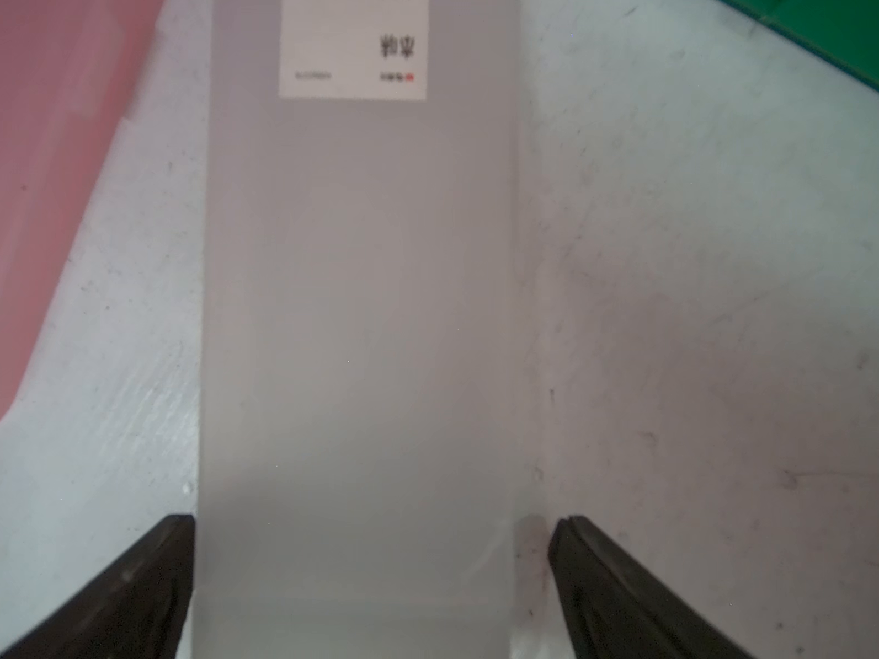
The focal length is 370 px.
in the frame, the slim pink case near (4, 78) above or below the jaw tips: Above.
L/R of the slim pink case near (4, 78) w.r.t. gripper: Left.
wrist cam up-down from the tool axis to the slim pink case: Up 9.9 cm.
